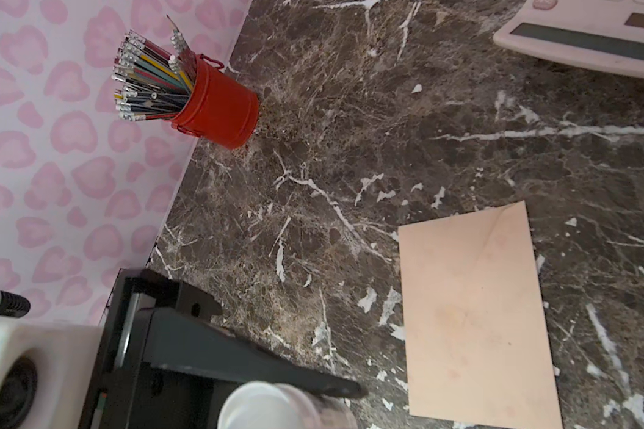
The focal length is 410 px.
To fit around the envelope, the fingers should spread 109 millimeters.
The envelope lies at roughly 326 millimeters from the camera.
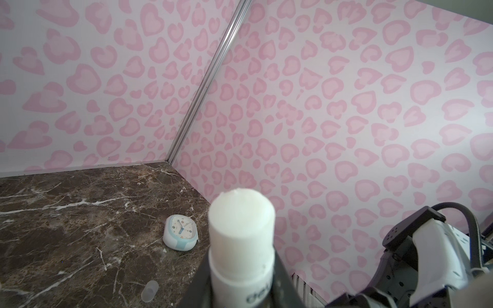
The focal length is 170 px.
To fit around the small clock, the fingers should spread 92 millimeters.
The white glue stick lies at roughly 58 millimeters from the camera.
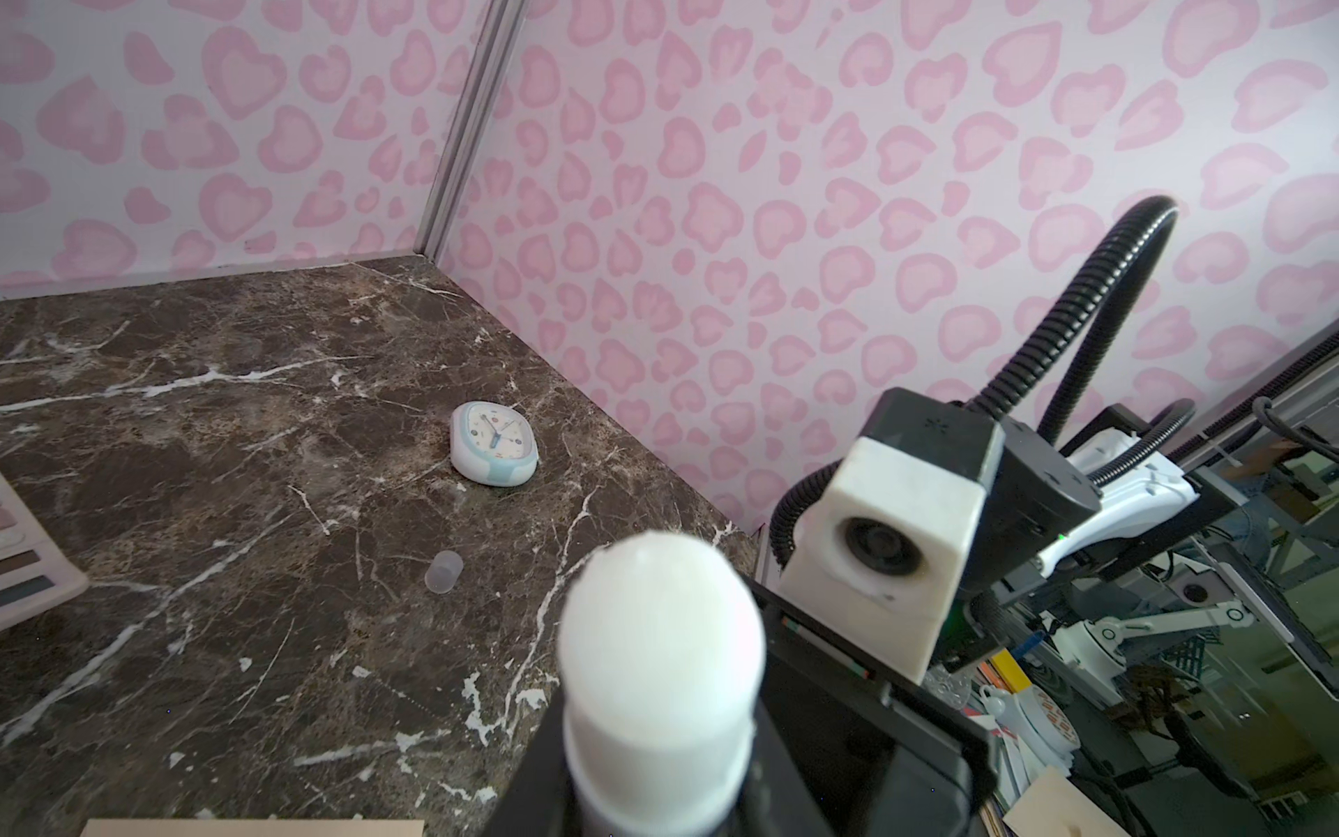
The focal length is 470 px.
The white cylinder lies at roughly 50 millimeters from the camera.
